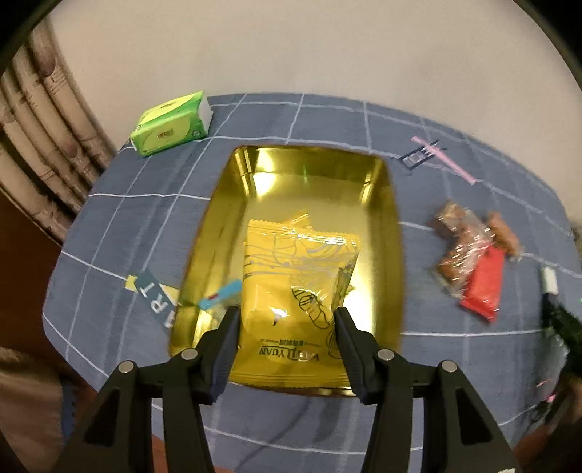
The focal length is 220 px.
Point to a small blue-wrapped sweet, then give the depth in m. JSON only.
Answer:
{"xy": [223, 294], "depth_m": 0.199}

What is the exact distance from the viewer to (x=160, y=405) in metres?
0.158

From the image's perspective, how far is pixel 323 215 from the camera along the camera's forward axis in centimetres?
24.2

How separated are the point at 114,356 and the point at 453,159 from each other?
1.886 ft

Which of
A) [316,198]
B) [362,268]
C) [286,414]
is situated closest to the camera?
[286,414]

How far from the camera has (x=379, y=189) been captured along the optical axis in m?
0.240

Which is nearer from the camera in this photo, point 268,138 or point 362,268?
point 362,268

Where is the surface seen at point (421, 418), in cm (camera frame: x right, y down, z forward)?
(13.1, 16.2, 14.1)

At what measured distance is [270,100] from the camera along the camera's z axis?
0.370 metres

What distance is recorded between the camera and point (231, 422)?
15.5 centimetres

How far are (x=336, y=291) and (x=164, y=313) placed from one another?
0.604ft

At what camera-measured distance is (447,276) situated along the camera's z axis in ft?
0.649

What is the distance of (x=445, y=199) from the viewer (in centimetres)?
24.8

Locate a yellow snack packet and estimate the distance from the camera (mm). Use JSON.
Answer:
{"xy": [298, 284], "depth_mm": 106}

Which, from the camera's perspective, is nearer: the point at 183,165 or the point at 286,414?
the point at 286,414

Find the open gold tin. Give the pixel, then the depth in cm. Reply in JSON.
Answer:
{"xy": [309, 164], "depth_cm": 25.0}

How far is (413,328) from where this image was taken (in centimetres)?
18.4

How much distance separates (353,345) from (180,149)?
37.9cm

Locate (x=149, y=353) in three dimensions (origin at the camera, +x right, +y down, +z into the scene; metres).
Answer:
(-0.143, 0.105, 0.182)

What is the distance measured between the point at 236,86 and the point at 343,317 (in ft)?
1.660

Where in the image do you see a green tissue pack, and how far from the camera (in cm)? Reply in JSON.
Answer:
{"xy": [171, 122], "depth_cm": 28.1}
